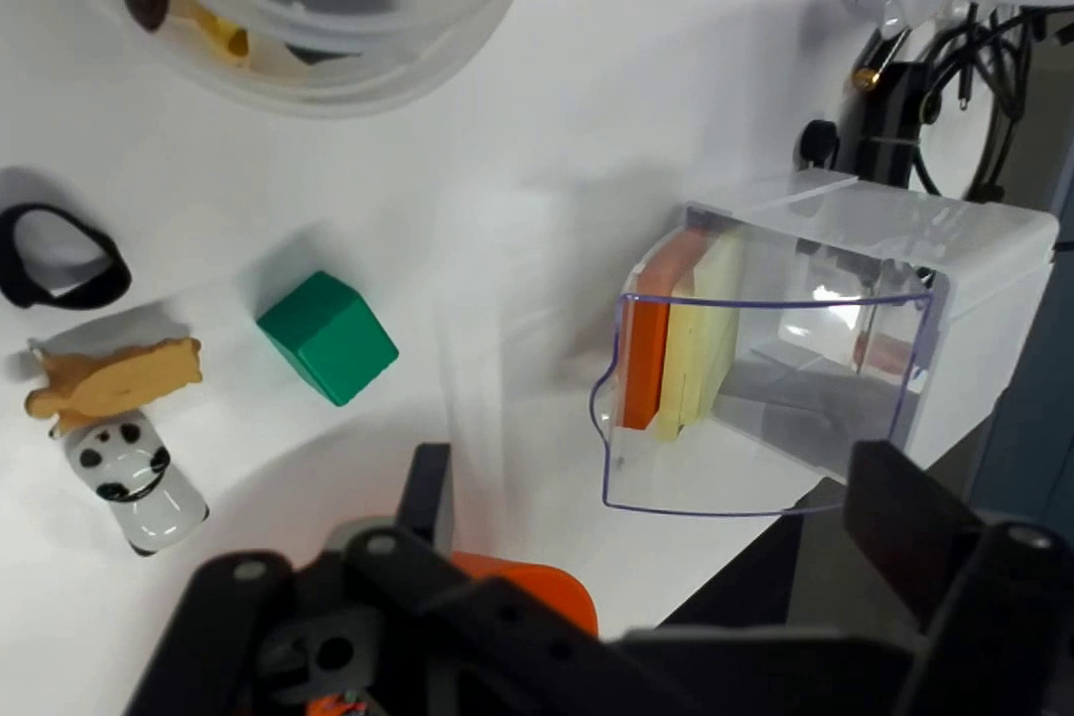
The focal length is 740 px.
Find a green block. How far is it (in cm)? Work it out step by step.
Position in the image: (329, 336)
Edges: (291, 290), (369, 382)
Size in pixels = √((369 - 291)² + (382 - 290)²) = 121 px
Physical size ≈ 4.2 cm
Distance = focal length · physical size / size in pixels = 740 · 4.2 / 121 = 25.7 cm
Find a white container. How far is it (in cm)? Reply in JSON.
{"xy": [999, 313], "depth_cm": 34.4}
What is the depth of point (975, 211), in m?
0.363
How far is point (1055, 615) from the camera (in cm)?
9.0
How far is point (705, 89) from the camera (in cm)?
36.3
